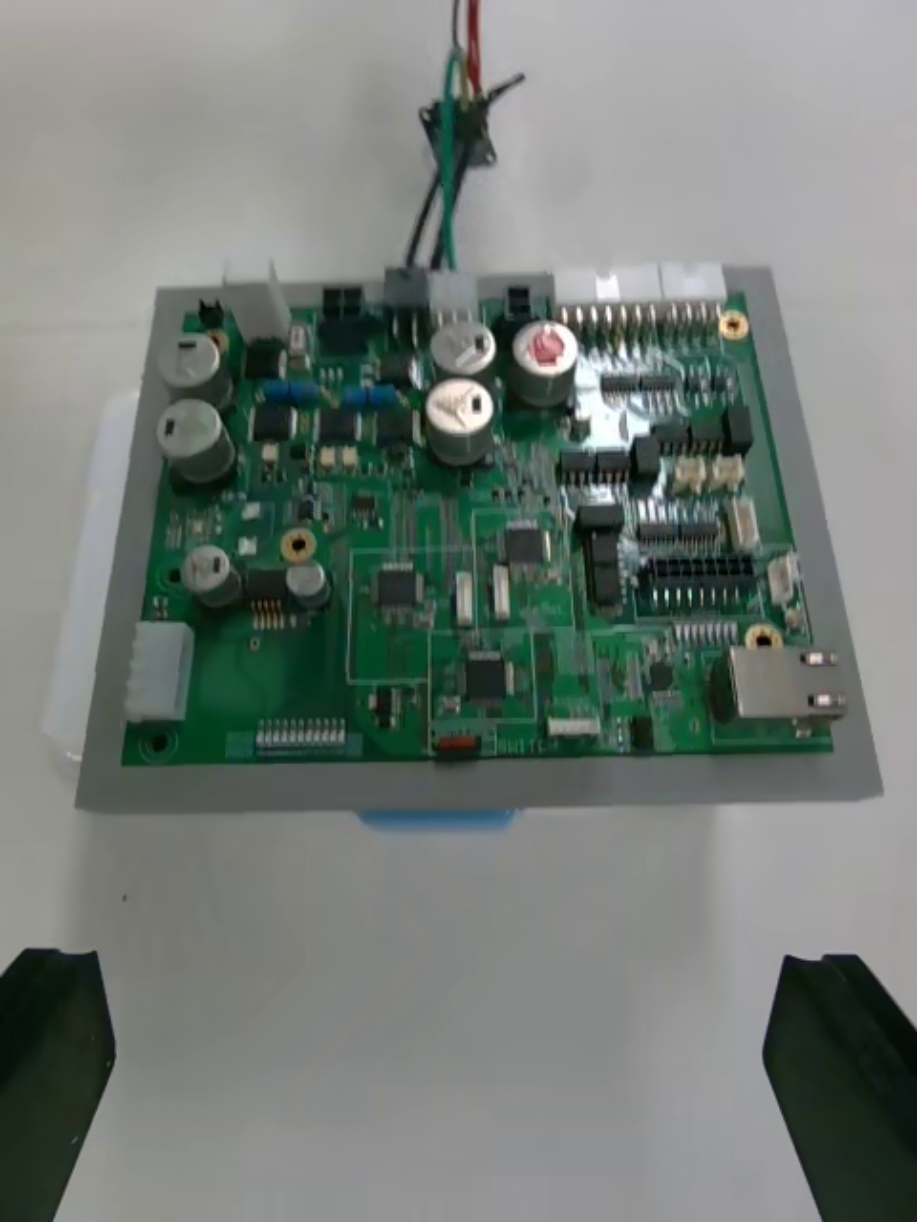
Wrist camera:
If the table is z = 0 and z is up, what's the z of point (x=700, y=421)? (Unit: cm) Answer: 14.7
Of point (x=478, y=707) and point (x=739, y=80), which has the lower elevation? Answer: point (x=739, y=80)
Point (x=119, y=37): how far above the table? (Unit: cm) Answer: 0.0
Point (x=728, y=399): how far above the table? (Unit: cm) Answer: 14.6
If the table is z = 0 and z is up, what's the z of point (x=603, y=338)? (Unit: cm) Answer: 14.7
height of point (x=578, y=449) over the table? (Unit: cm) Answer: 14.6
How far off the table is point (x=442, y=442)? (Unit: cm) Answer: 15.4
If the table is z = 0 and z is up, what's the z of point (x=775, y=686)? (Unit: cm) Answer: 15.5
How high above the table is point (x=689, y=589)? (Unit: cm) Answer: 14.8
